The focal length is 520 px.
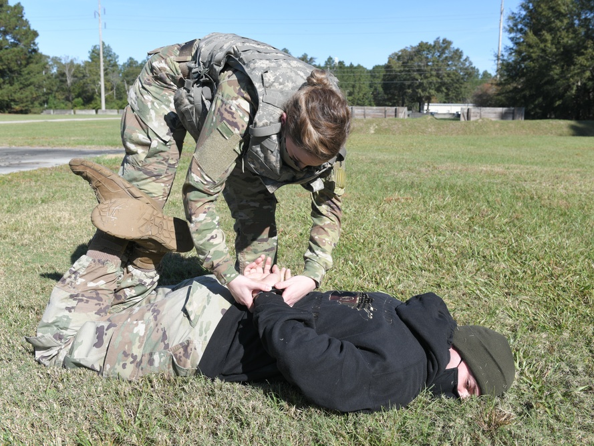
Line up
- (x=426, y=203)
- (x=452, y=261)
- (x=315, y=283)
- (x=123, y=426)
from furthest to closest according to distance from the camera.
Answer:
(x=426, y=203)
(x=452, y=261)
(x=315, y=283)
(x=123, y=426)

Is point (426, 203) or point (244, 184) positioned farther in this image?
point (426, 203)

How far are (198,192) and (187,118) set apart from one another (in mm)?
700

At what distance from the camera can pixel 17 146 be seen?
1511 cm

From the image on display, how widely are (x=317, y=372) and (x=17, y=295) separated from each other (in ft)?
7.78

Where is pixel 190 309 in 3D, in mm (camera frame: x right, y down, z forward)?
(-495, 405, 2411)

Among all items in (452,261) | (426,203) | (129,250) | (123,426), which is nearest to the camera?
(123,426)

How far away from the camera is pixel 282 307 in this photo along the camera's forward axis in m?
2.18

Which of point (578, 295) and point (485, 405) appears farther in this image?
point (578, 295)

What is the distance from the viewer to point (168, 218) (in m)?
3.05

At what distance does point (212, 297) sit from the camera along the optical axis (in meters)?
2.47

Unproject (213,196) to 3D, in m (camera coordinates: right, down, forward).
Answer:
(-0.40, -0.12, 2.45)

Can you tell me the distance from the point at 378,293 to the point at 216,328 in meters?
0.81

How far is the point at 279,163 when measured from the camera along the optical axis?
8.19 ft

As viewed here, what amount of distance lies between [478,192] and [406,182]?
1292 mm

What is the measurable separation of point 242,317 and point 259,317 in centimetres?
26

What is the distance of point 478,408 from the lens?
2.22 metres

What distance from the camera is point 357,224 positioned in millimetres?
5112

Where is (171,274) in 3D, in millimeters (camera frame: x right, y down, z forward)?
(-969, 397, 3990)

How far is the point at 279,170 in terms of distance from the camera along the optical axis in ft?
8.34

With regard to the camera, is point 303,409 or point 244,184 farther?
point 244,184

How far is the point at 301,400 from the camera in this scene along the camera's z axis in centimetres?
225

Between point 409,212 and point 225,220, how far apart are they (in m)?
1.96
